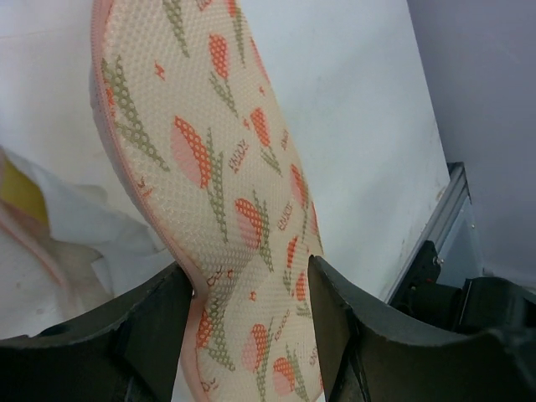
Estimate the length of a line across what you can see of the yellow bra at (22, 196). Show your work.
Physical span: about 1.5 cm
Opposite edges: (14, 207), (34, 184)
Span in the image = sqrt((34 - 14)^2 + (207 - 184)^2) = 30 px
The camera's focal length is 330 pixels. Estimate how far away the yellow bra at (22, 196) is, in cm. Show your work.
Distance = focal length * physical span / span in the image = 330 * 1.5 / 30 = 16.5 cm
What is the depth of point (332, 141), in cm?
35.3
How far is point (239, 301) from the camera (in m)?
0.175
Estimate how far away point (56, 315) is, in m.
0.184
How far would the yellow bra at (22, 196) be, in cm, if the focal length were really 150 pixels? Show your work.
Distance = focal length * physical span / span in the image = 150 * 1.5 / 30 = 7.5 cm
